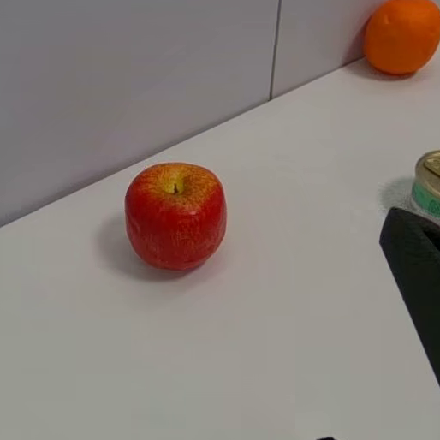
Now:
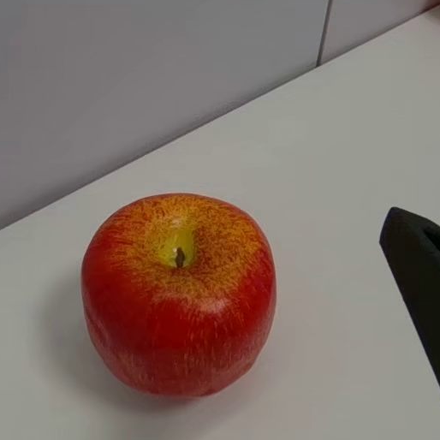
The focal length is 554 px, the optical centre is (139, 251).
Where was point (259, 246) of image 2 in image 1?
[215, 183]
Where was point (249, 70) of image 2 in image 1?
[223, 101]
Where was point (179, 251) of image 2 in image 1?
[175, 186]
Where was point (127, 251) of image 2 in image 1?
[149, 185]
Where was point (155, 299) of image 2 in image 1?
[163, 205]
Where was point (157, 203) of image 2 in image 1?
[164, 165]
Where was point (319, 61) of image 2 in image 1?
[270, 97]
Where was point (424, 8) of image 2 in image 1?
[341, 64]
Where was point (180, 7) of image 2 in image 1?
[178, 63]
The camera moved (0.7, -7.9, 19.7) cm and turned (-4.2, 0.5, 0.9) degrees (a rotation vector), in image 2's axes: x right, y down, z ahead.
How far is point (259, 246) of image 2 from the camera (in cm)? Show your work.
Same point in image 1: (215, 183)
Lens distortion: small
Corrected for the turn = (215, 183) rotated by (4.2, -0.5, -0.9) degrees = (210, 140)
Parallax in y = 140 - 246 = -106 px
Pixels from centre = 140 - 251 = -111 px
Depth = (focal length * move down - pixels from centre * move ahead) / parallax = (554 * (-7.9) - (-111) * 19.7) / (-106) = (-4376.6 - (-2186.7)) / (-106) = -2189.9 / (-106) = 20.7 cm
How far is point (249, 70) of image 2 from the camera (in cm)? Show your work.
Same point in image 1: (223, 101)
Lens distortion: small
Corrected for the turn = (223, 101) rotated by (4.2, -0.5, -0.9) degrees = (217, 55)
Parallax in x = 217 - 249 = -32 px
Pixels from centre = 217 - 139 = 78 px
Depth = (focal length * move right - pixels from centre * move ahead) / parallax = (554 * 0.7 - 78 * 19.7) / (-32) = (387.8 - 1536.6) / (-32) = -1148.8 / (-32) = 35.9 cm
